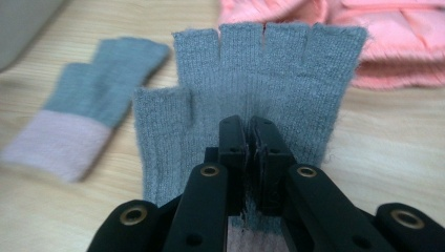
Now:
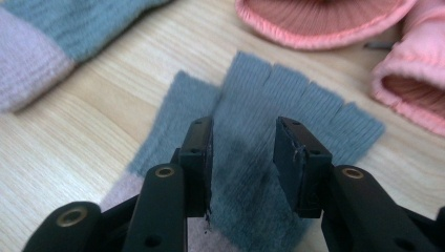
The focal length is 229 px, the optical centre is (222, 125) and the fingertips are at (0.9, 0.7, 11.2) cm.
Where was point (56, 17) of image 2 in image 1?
[87, 102]
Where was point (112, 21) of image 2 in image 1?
[128, 91]
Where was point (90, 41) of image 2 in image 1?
[118, 110]
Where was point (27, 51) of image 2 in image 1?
[77, 132]
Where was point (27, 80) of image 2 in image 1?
[84, 152]
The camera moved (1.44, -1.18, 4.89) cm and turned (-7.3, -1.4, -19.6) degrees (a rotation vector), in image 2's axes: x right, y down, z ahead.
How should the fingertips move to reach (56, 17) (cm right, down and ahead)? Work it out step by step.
Match in image 1: (87, 102)
Lens distortion: small
Without the rotation = (87, 102) rotated by (7.3, 1.4, 19.6) degrees = (111, 29)
Shift in x = 111 - 56 = 55 px
Pixels from centre = 111 - 222 = -111 px
Depth = (focal length · move right - pixels from centre · move ahead) / shift = (229 · 1.44 - (-111) · 4.89) / 55 = (329.76 - (-542.79)) / 55 = 872.55 / 55 = 15.9 cm
Right of the camera ≈ -11.7 cm
Down from the camera ≈ -7.6 cm
From the fingertips = (right, down, depth) - fingertips = (-11.7, -7.6, 15.9) - (0.9, 0.7, 11.2) = (-12.6, -8.3, 4.7) cm
If I closed now, would that point be between the fingertips? no
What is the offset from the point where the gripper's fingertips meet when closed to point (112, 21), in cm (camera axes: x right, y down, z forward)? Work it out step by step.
Match in image 1: (128, 91)
Lens distortion: small
Without the rotation = (128, 91) rotated by (7.3, 1.4, 19.6) degrees = (153, 32)
Shift in x = 153 - 112 = 41 px
Pixels from centre = 153 - 222 = -69 px
Depth = (focal length · move right - pixels from centre · move ahead) / shift = (229 · 1.44 - (-69) · 4.89) / 41 = (329.76 - (-337.41)) / 41 = 667.17 / 41 = 16.3 cm
Right of the camera = (x - centre x) · depth / focal length = (112 - 222) · 16.3 / 229 = -7.8 cm
Down from the camera = (y - centre y) · depth / focal length = (21 - 125) · 16.3 / 229 = -7.4 cm
From the fingertips = (right, down, depth) - fingertips = (-7.8, -7.4, 16.3) - (0.9, 0.7, 11.2) = (-8.7, -8.1, 5.1) cm
If I closed now, would that point be between the fingertips? no
